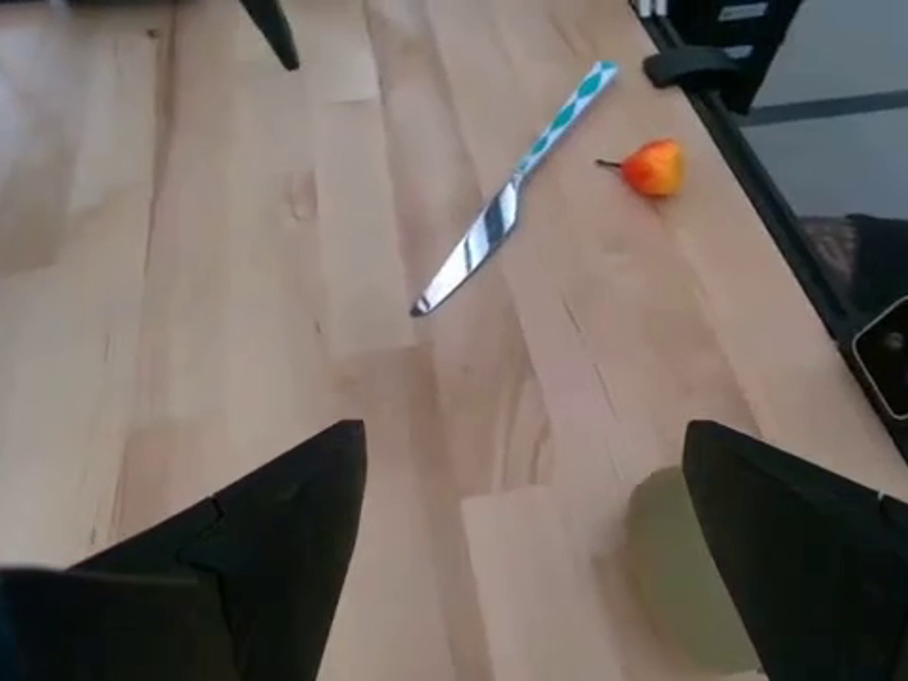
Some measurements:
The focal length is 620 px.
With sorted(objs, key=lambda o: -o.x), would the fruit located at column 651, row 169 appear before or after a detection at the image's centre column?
before
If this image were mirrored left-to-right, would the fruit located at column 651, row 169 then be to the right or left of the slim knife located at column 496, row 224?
left
